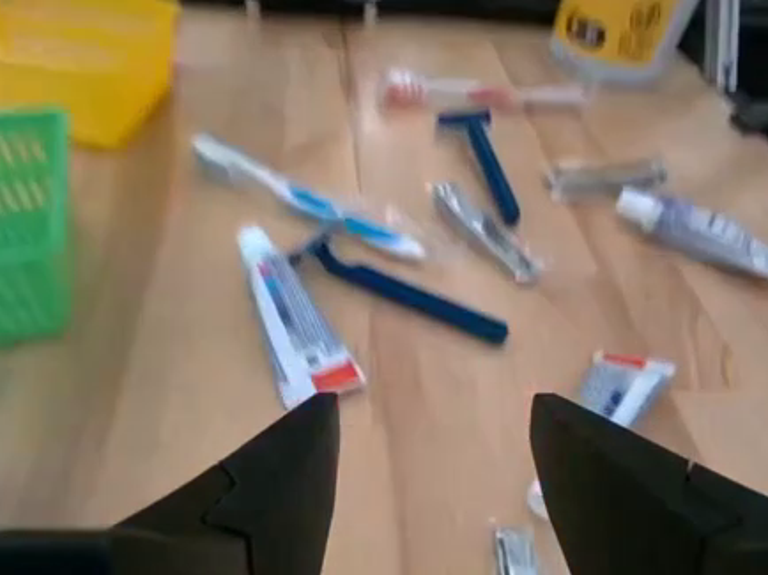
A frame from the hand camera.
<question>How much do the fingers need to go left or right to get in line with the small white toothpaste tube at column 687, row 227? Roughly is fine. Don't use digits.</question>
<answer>right: seventeen centimetres</answer>
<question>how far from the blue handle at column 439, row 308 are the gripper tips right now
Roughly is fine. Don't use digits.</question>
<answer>eighteen centimetres</answer>
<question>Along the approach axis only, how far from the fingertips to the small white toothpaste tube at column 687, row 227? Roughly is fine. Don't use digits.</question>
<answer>twenty-four centimetres</answer>
